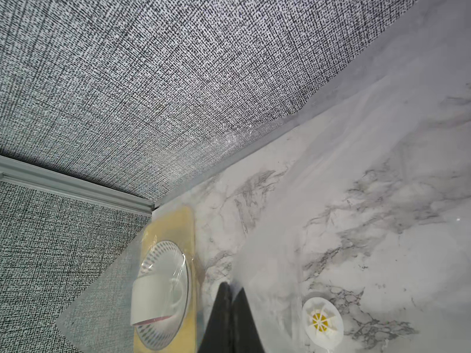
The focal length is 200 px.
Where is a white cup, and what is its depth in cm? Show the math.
Location: (157, 289)
Edges: (131, 299), (181, 300)
Size in the image = sqrt((181 - 131)^2 + (300 - 299)^2) = 50 px
Physical size ≈ 9.7 cm
Depth = focal length * physical size / size in the image = 200 * 9.7 / 50 = 38.8 cm
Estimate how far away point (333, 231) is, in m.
0.29
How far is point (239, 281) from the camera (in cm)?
35.6
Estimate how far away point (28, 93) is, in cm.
32.3
